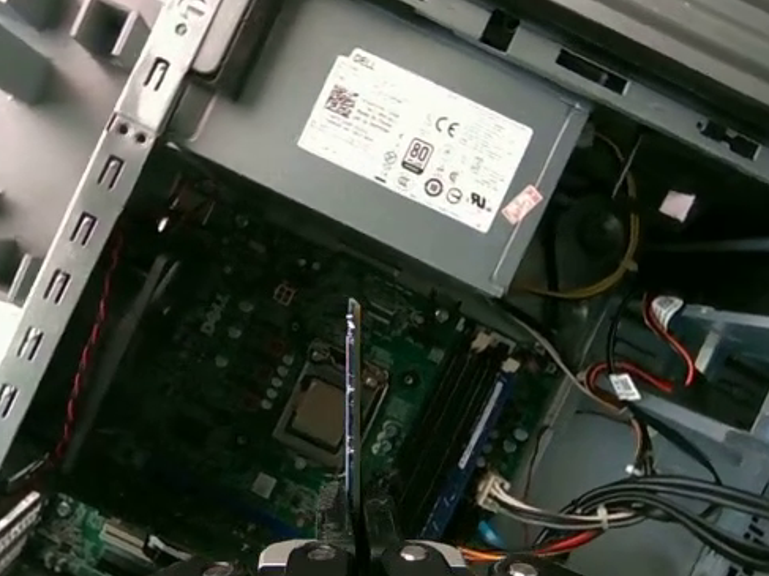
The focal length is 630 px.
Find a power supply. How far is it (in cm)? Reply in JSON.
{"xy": [397, 157], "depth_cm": 23.1}
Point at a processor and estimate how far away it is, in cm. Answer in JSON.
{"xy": [319, 415], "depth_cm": 36.9}
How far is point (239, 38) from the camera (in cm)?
22.0
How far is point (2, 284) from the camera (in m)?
0.360
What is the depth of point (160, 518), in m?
0.319
